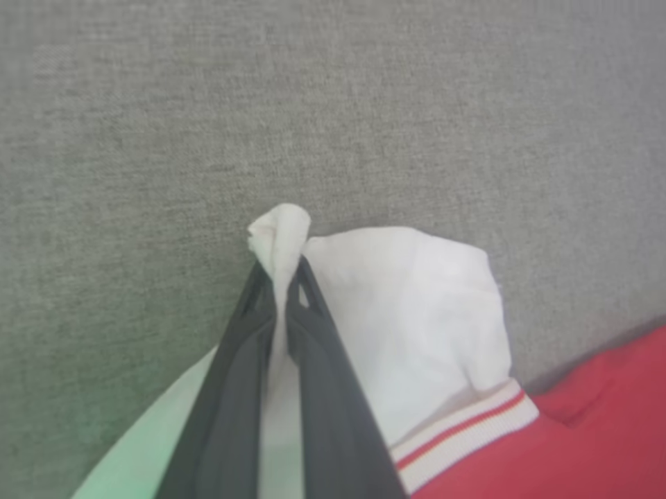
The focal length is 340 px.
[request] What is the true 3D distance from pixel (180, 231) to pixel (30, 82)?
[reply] About 2.5 inches
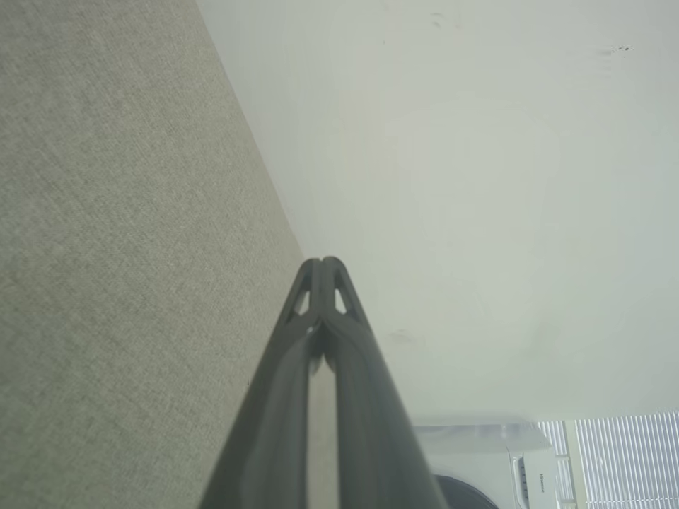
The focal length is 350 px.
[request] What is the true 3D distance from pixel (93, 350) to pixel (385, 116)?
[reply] About 20.9 inches
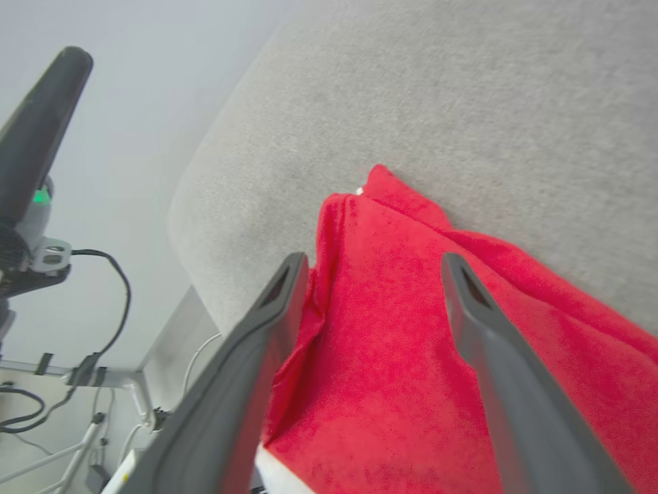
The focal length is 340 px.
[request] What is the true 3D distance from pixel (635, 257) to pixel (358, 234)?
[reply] About 5.2 inches
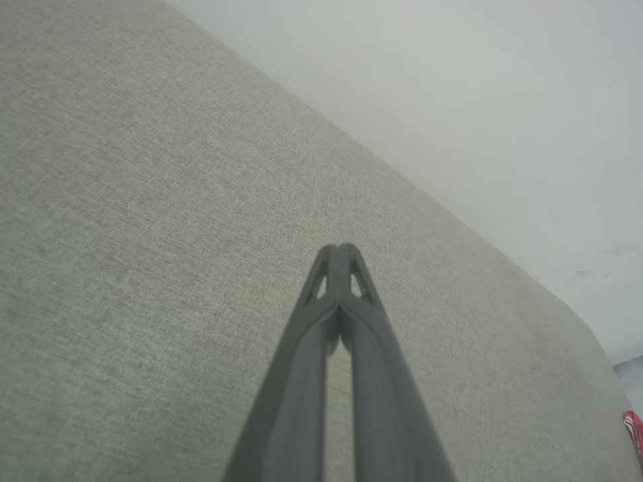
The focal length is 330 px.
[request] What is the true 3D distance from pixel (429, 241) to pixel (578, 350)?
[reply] About 12.4 inches
